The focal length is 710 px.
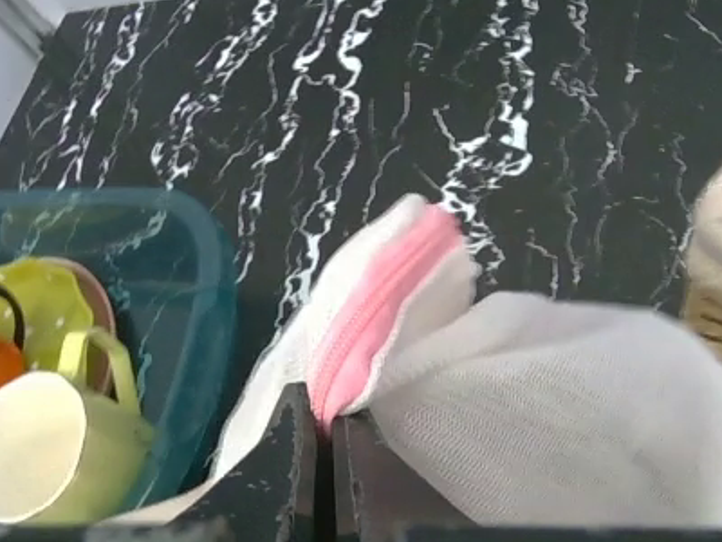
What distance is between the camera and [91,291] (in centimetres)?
53.1

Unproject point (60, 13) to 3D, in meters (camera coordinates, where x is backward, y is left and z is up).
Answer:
(-0.790, 0.337, 0.288)

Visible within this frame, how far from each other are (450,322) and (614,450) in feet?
0.152

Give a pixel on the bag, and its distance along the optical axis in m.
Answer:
[560, 403], 0.154 m

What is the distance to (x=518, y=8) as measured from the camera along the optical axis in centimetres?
55.3

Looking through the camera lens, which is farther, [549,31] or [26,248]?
[26,248]

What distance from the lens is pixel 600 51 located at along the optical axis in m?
0.506

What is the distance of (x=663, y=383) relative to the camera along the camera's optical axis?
16.2 centimetres

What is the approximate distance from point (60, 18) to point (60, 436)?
593mm

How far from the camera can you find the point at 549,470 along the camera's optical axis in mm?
150

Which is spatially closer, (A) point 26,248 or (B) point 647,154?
(B) point 647,154

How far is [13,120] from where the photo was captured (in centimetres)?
72.3

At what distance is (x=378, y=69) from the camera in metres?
0.573

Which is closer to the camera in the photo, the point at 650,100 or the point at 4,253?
the point at 650,100

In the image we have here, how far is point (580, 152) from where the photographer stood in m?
0.472

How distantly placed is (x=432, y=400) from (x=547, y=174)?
35.4 centimetres

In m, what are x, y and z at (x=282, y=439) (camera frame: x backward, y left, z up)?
(-0.109, 0.012, -0.026)

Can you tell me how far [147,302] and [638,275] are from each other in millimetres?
347
